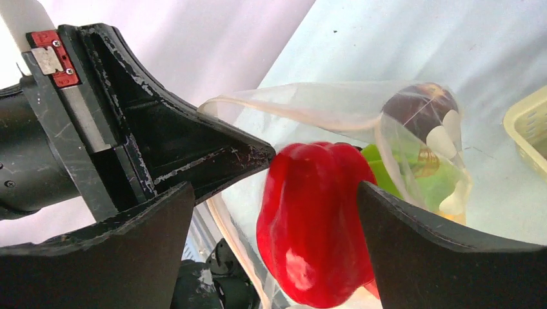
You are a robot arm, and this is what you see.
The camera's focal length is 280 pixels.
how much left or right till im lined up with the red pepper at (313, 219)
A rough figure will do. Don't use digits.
Right two centimetres

